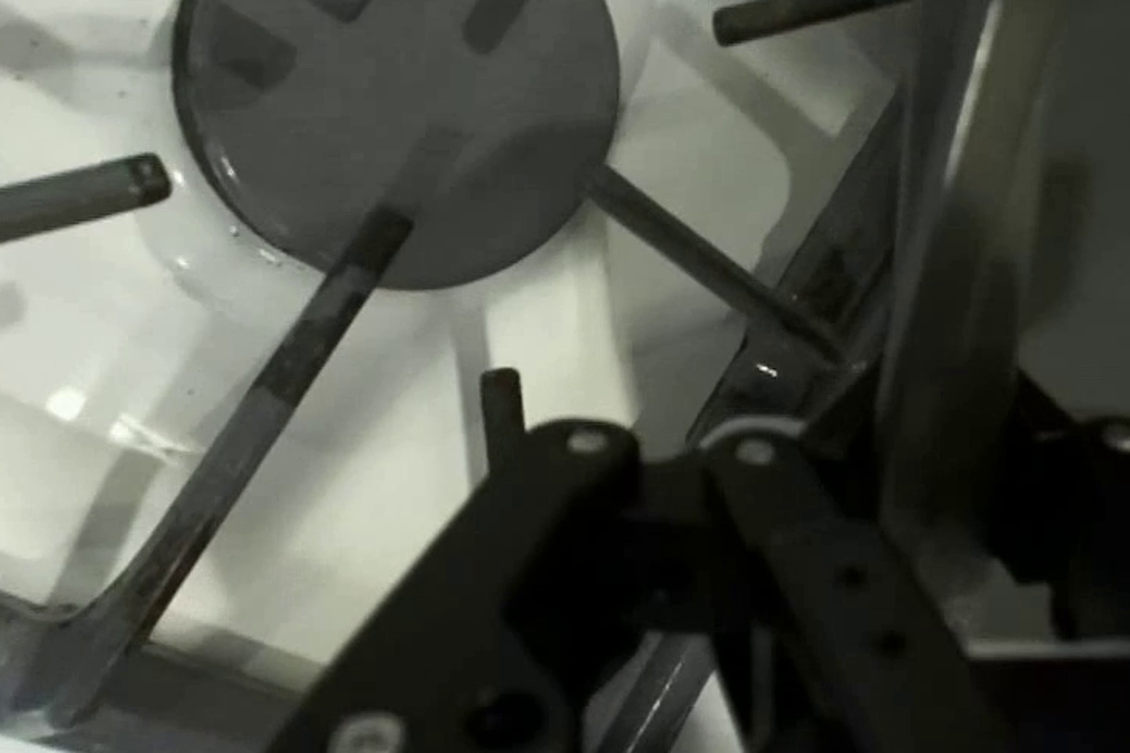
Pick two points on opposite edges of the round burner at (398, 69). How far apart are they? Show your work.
True size ≈ 8.3 cm
Endpoints: (179, 4), (614, 134)
Apparent size = √((614 − 179)² + (134 − 4)²) = 454 px
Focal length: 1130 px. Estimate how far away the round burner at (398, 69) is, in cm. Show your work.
Depth = focal length × true size ÷ apparent size = 1130 × 8.3 ÷ 454 = 20.7 cm
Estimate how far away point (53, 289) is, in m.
0.212
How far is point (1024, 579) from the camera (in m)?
0.133
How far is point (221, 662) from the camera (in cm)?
22.8
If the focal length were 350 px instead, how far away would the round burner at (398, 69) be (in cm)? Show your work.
Depth = focal length × true size ÷ apparent size = 350 × 8.3 ÷ 454 = 6.4 cm
